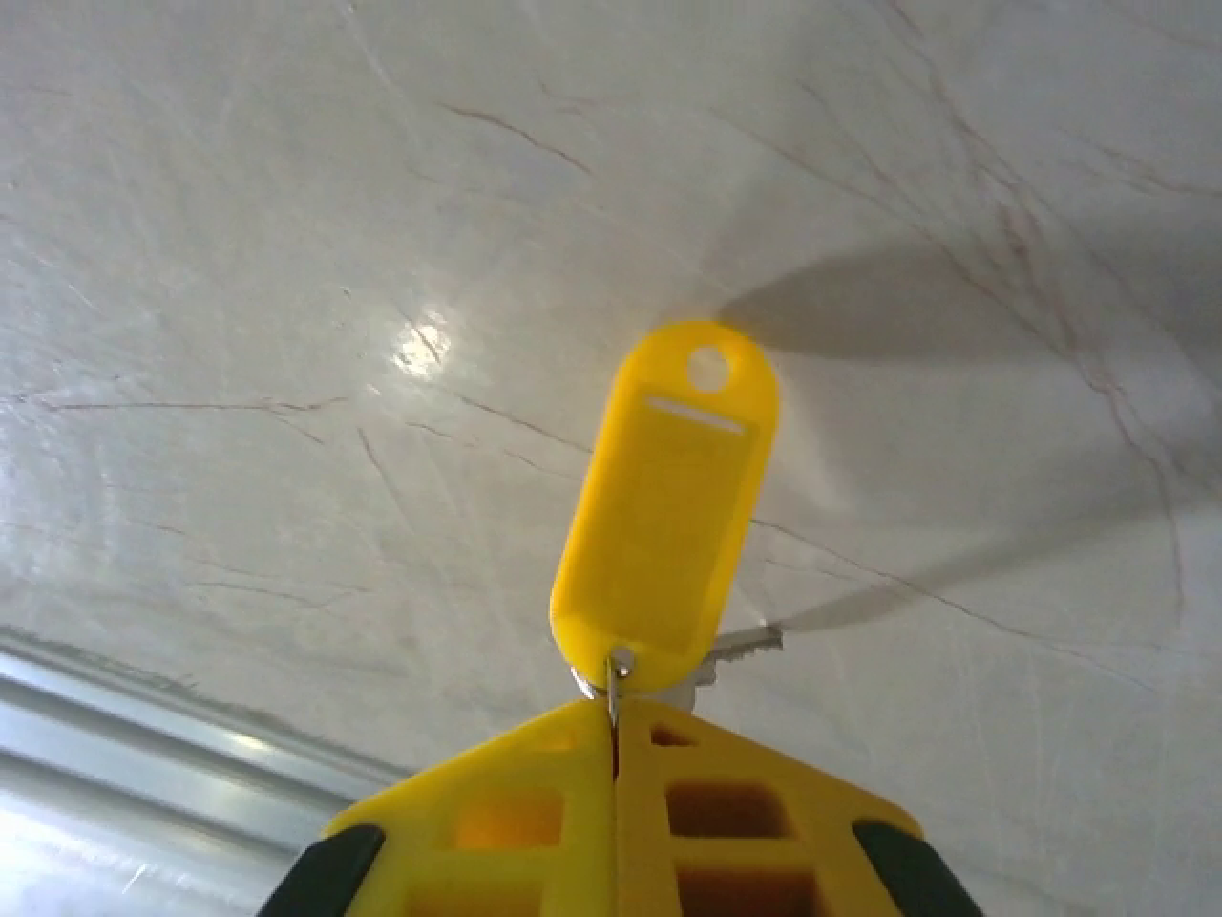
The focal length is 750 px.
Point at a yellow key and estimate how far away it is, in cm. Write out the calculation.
Pixel: (684, 440)
Opposite edges: (624, 647), (718, 326)
Span in pixels = sqrt((718 - 624)^2 + (647 - 326)^2) = 334 px
Actual span: about 4.4 cm
Depth = focal length * actual span / span in pixels = 750 * 4.4 / 334 = 9.9 cm
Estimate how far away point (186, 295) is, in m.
0.108
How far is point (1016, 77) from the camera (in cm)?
8.0
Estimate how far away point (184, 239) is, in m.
0.103
